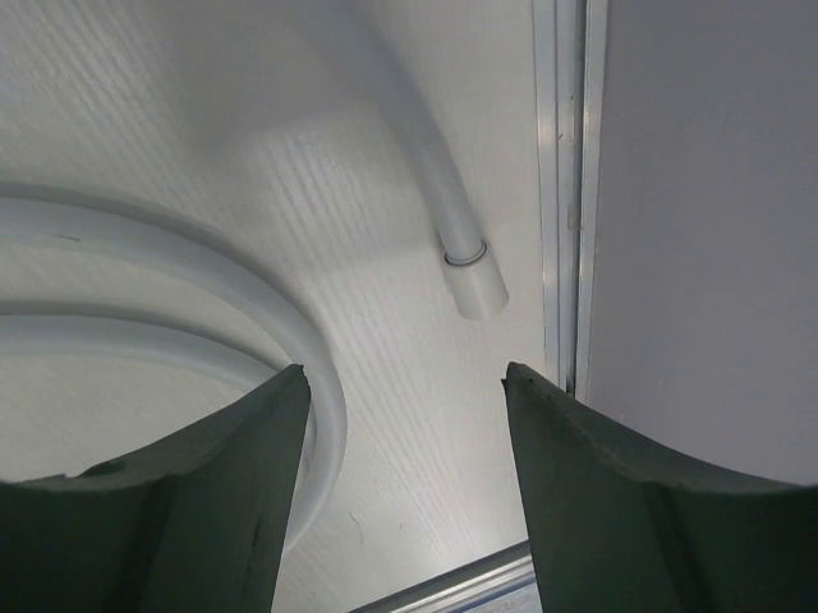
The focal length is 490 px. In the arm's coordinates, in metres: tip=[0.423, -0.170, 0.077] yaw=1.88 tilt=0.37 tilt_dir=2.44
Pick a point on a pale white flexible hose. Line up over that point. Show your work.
Pale white flexible hose: pixel (49, 224)
Going straight down, the gripper lands at: (357, 260)
Gap right in the image ≈ -0.091 m
Gap up in the image ≈ 0.036 m
Image right, in the arm's axes = (cos(yaw), sin(yaw)) = (cos(1.88), sin(1.88)) = (-0.304, 0.953)
Image up, in the arm's axes = (-sin(yaw), cos(yaw)) = (-0.953, -0.304)
Move = gap right × image right + gap up × image up = -0.091 × (-0.304, 0.953) + 0.036 × (-0.953, -0.304) = (-0.007, -0.098) m
New position = tip + move = (0.423, -0.170) + (-0.007, -0.098) = (0.416, -0.268) m
Distance to move = √((-0.007)² + (-0.098)²) = 0.098 m
Lined up before moving (within 0.02 m)? 0.098 ≥ 0.02, so no
